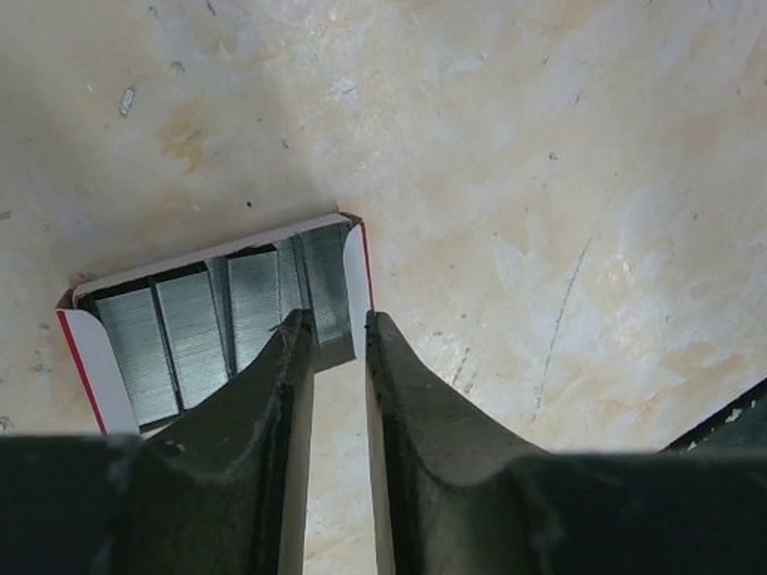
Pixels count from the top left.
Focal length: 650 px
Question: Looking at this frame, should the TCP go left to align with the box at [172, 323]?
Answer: yes

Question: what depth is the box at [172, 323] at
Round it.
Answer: 6 inches

